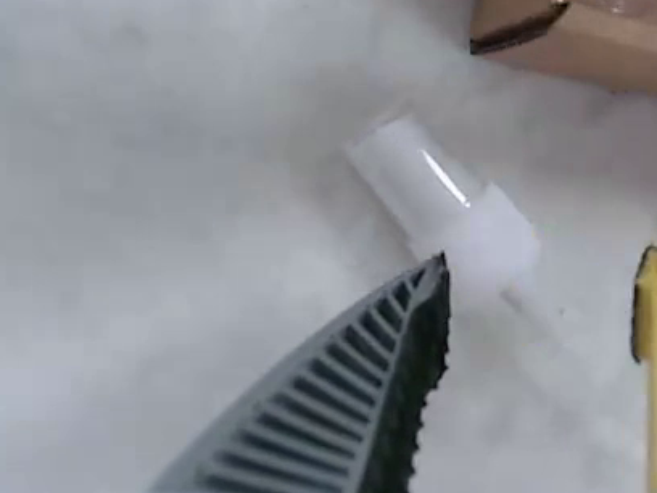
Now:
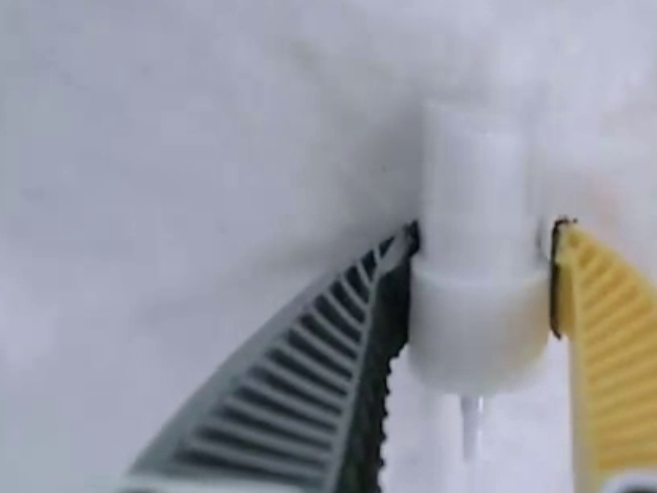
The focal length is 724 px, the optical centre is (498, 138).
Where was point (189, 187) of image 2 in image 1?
out of view
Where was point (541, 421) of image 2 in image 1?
[259, 299]
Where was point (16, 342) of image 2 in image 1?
out of view
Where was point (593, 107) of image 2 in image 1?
[245, 9]
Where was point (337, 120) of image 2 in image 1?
out of view
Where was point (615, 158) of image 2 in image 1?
[276, 51]
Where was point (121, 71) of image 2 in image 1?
out of view
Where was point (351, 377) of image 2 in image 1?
on the gripper
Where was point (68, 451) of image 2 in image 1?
out of view
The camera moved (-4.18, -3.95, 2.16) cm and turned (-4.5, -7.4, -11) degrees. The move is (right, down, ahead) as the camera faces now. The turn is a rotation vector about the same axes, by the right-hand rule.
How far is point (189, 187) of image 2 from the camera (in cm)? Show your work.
Match in image 1: out of view, so can't triangulate
Estimated depth ≈ 11.9 cm
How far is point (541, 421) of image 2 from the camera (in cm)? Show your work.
Match in image 1: (259, 299)
Lens distortion: small
With the camera's turn undone = (259, 299) rotated by (4.5, 7.4, 11) degrees = (341, 199)
Shift in y = 199 − 421 = -222 px
Pixels from centre = 199 − 138 = 61 px
Depth = (focal length × move down − pixels from centre × move ahead) ÷ shift = (724 × (-3.95) − 61 × 2.16) ÷ (-222) = (-2859.8 − 131.76) ÷ (-222) = -2991.56 ÷ (-222) = 13.5 cm
